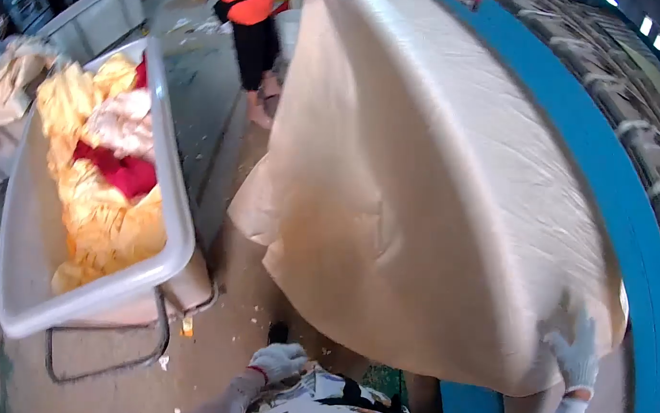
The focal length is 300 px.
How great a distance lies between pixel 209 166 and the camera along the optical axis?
5.413 ft

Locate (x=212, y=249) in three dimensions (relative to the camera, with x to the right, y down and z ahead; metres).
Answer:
(-0.621, 0.227, 1.466)

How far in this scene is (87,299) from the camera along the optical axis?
59.1cm

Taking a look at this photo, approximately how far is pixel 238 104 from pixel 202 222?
89.2cm

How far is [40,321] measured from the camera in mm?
471

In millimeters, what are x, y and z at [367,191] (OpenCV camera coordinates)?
(201, -83, 1580)

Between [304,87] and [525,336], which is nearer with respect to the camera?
[525,336]

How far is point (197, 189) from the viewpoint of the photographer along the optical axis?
1566 mm

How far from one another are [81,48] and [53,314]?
2.898m

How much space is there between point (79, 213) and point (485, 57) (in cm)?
145.9

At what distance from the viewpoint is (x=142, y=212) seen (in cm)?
86.2

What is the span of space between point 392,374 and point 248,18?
1.861 m

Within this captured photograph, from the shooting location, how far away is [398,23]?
834 millimetres

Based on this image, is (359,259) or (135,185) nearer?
(135,185)

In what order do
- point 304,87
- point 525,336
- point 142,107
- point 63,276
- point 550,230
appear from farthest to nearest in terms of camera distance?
point 304,87 → point 142,107 → point 63,276 → point 550,230 → point 525,336

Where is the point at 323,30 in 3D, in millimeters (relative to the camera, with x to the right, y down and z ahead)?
(-10, -995, 1452)

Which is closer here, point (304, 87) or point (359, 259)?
point (359, 259)

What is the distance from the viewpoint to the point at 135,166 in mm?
847

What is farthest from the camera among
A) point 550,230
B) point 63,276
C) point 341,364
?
point 341,364

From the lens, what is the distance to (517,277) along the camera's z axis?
0.445m

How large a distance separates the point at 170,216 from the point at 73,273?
59.2cm

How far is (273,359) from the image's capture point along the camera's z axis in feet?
1.643

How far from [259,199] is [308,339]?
788 mm
